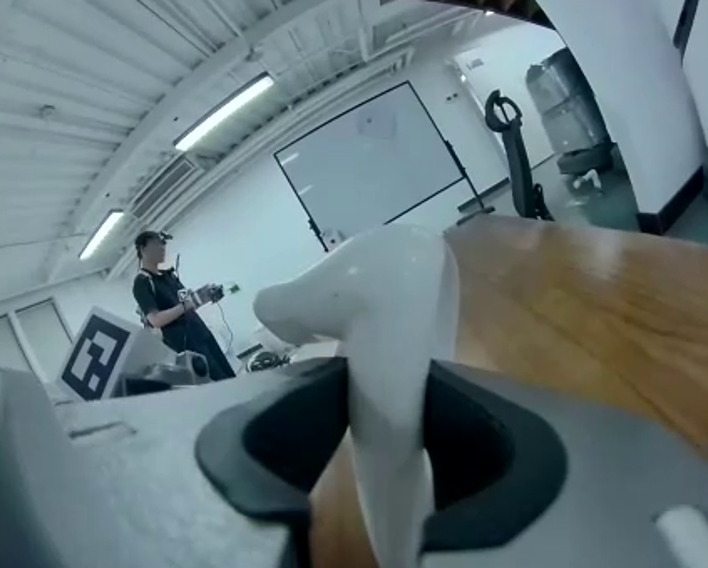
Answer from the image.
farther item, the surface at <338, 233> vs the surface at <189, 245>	the surface at <189, 245>
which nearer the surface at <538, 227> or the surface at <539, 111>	the surface at <538, 227>
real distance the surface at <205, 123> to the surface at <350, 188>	5.4 ft
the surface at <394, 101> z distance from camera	5.0 ft
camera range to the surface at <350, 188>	5.6 ft
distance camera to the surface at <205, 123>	6.3 ft
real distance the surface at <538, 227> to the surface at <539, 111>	7.0 ft
